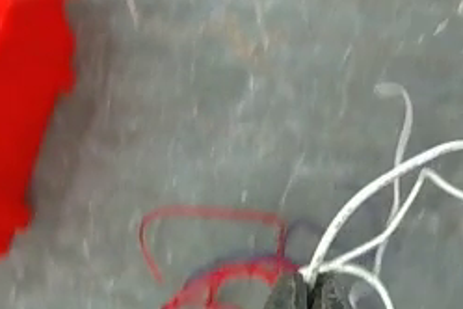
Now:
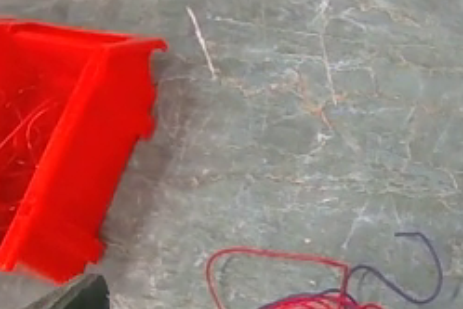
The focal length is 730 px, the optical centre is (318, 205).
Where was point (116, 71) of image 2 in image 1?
[26, 19]
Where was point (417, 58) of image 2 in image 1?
out of view
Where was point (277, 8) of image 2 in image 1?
out of view
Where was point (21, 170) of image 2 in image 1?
out of view
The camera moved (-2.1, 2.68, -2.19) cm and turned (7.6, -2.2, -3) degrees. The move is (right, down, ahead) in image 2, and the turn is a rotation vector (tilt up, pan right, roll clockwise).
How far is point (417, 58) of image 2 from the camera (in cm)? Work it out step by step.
Match in image 1: out of view, so can't triangulate
Depth by eye ≈ 46.2 cm
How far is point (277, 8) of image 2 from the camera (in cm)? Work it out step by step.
Match in image 1: out of view, so can't triangulate
Depth by eye ≈ 50.3 cm
